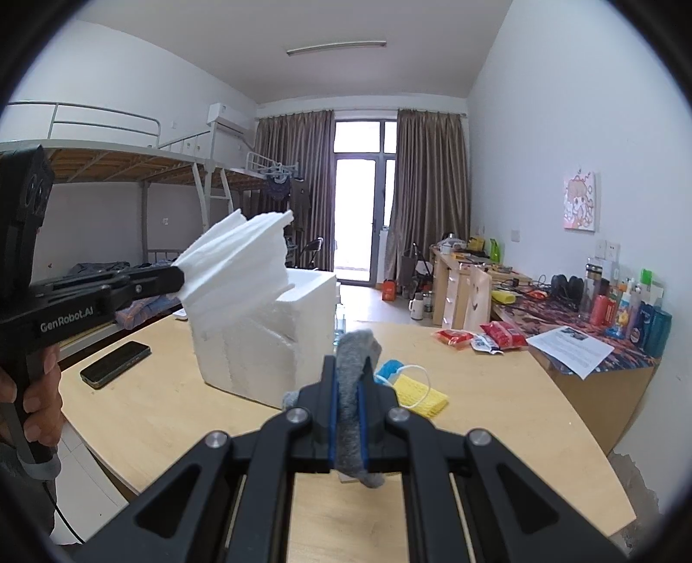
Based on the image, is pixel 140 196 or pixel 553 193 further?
pixel 140 196

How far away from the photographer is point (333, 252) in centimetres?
399.5

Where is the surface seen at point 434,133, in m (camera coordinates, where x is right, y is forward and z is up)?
(1.256, 3.150, 2.322)

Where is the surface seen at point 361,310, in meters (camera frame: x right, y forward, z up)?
(0.174, 3.025, -0.173)

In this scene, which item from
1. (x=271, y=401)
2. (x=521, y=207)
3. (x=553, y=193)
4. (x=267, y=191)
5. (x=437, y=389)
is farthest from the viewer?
(x=267, y=191)

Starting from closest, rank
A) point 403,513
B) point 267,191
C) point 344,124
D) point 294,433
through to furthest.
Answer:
point 294,433 → point 403,513 → point 267,191 → point 344,124

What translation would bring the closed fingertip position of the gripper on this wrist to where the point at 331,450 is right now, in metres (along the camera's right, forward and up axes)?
(-0.005, -0.065, -0.006)

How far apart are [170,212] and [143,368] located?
289.8cm

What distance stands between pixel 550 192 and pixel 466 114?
277.2cm

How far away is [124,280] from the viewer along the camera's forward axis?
0.394ft

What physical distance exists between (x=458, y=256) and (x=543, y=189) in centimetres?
108.9

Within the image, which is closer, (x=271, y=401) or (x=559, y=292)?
(x=271, y=401)

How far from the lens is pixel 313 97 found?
339.9 centimetres

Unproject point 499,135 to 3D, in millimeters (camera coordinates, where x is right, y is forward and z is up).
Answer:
(1523, 1965, 1586)

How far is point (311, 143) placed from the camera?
354.8 centimetres

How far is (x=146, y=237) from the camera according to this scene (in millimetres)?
2147

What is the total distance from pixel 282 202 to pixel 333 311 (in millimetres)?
3816

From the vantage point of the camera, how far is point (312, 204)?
377.1 centimetres

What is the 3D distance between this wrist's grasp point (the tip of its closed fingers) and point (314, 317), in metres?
0.23

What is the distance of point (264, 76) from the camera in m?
2.66

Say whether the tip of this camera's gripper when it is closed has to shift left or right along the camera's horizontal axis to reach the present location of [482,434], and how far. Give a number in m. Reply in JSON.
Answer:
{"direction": "right", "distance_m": 0.037}

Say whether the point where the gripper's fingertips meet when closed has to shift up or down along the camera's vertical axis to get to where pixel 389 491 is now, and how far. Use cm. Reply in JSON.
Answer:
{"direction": "down", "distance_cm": 16.3}

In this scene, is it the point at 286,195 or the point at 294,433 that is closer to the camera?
the point at 294,433

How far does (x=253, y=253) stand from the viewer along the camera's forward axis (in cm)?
20.2

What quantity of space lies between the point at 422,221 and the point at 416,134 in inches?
51.86

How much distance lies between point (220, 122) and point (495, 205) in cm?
351.1

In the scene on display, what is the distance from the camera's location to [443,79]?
99.43 inches
